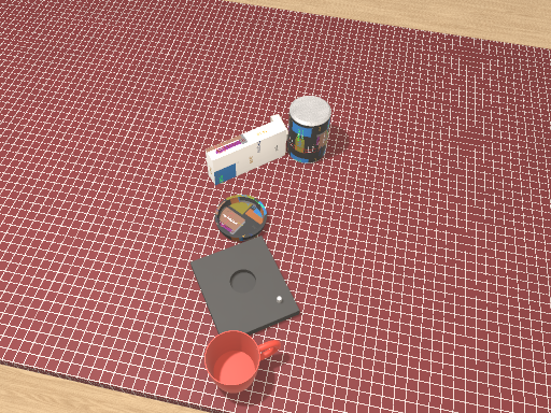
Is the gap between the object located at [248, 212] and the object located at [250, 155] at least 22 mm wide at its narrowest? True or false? true
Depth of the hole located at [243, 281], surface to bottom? about 10 mm
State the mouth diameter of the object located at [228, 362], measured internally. about 73 mm
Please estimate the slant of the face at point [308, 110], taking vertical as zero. about 90°
